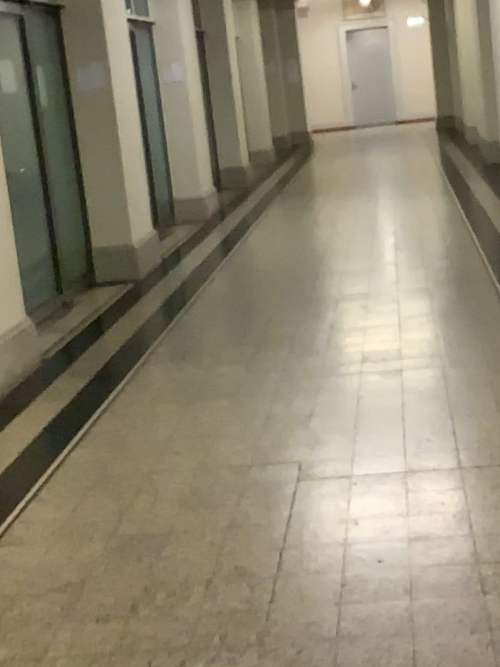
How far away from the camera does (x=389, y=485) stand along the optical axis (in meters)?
4.13

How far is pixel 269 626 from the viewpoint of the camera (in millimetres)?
3214

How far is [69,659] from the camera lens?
318 cm

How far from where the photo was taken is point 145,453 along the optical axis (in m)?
4.80
